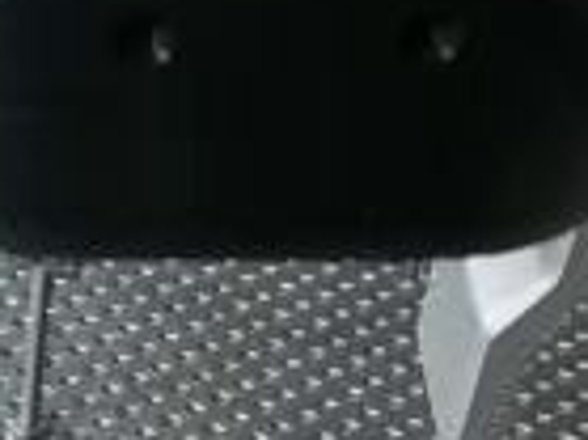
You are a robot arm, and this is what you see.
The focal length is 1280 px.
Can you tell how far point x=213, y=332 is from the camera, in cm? 62.3 cm
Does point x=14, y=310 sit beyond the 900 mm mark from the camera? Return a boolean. False
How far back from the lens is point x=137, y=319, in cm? 61.9 cm
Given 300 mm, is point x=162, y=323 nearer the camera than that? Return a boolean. False
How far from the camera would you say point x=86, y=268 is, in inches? 25.1 in
